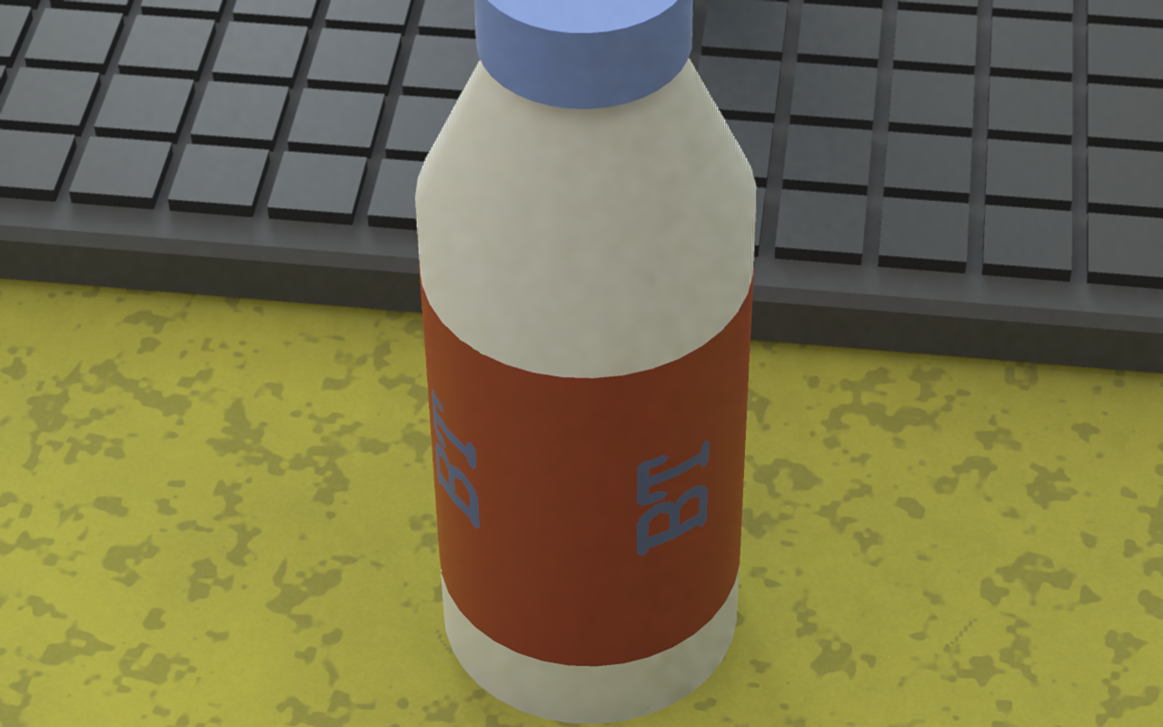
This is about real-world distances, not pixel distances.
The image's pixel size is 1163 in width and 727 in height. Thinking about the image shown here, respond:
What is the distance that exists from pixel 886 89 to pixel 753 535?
0.359ft

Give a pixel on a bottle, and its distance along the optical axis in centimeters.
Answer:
(587, 359), 39.6 centimeters

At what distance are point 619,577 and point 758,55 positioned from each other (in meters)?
0.158

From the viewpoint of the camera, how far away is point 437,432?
429 mm

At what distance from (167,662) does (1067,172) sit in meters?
0.192

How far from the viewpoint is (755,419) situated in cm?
50.4

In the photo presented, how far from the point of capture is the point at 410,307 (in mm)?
521

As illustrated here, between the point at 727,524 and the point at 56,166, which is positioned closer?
the point at 727,524

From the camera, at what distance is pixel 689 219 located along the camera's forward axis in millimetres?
390

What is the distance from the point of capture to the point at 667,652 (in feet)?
1.470

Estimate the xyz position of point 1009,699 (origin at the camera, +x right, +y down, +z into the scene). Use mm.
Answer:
(70, 55, 459)

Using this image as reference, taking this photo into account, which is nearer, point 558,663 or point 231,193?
point 558,663

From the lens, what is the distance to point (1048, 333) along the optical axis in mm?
505

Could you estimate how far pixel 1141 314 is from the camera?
0.502 m

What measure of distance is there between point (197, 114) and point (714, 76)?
0.331 ft

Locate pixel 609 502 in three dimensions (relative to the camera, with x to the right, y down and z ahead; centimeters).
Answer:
(0.4, 2.1, 41.8)

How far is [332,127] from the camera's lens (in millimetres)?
537

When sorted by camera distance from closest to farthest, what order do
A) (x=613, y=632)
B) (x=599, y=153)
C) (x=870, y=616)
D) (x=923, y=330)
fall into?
(x=599, y=153), (x=613, y=632), (x=870, y=616), (x=923, y=330)
